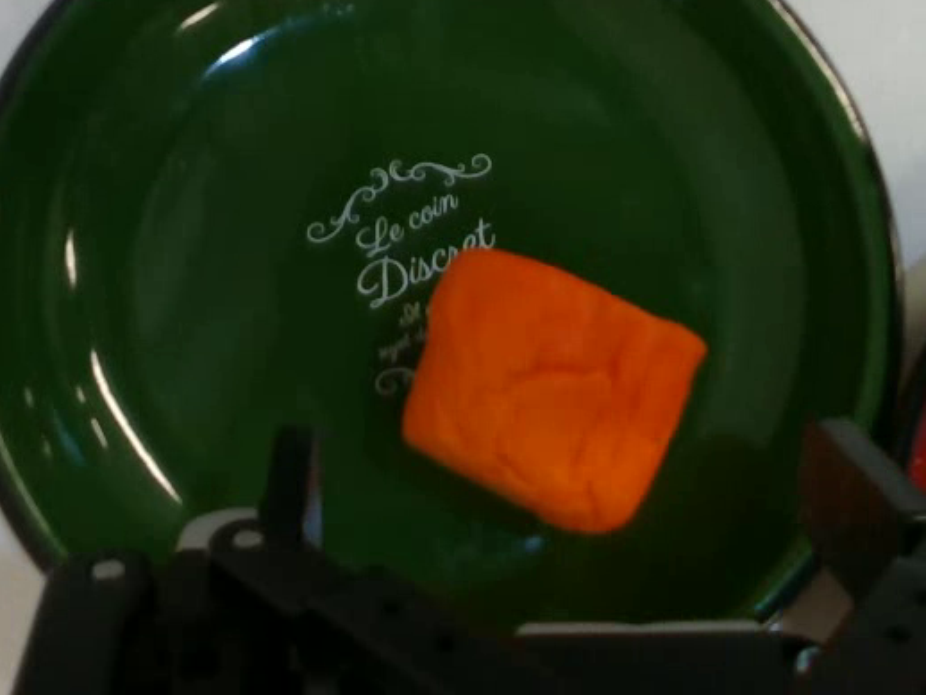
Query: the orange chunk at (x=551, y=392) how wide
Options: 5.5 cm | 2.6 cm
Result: 5.5 cm
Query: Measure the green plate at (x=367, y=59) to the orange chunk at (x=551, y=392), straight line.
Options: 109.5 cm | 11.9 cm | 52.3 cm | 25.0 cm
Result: 11.9 cm
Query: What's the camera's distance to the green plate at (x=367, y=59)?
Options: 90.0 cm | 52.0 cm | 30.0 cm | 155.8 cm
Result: 30.0 cm
